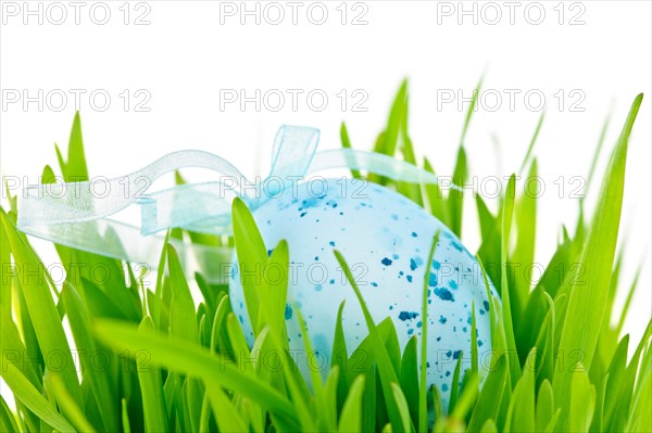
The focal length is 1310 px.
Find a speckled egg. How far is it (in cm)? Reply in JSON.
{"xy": [376, 271], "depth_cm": 26.1}
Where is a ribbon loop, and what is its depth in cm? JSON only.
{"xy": [184, 201], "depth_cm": 29.7}
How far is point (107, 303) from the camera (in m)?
0.291
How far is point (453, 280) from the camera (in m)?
0.265
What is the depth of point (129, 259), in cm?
30.2
